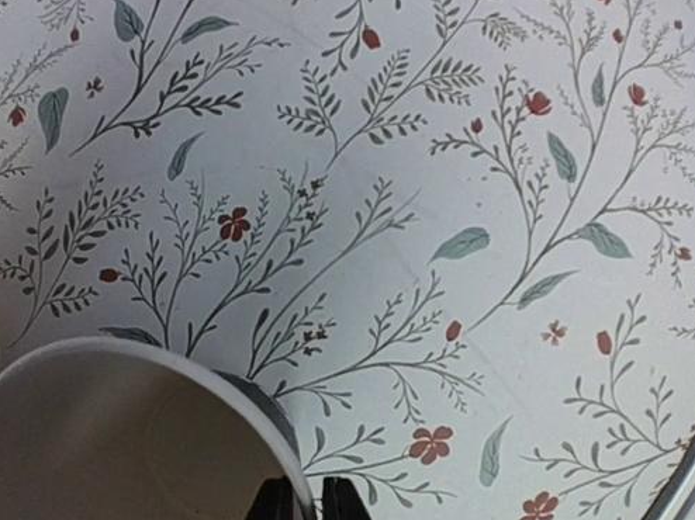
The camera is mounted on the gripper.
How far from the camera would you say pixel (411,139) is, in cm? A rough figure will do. about 20cm
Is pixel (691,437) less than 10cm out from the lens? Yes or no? no
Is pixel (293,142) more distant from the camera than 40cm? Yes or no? no
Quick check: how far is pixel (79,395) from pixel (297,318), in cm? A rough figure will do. about 10cm
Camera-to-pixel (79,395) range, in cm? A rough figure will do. about 11cm
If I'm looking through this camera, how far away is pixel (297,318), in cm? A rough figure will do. about 19cm
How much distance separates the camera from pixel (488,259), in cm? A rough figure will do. about 19cm
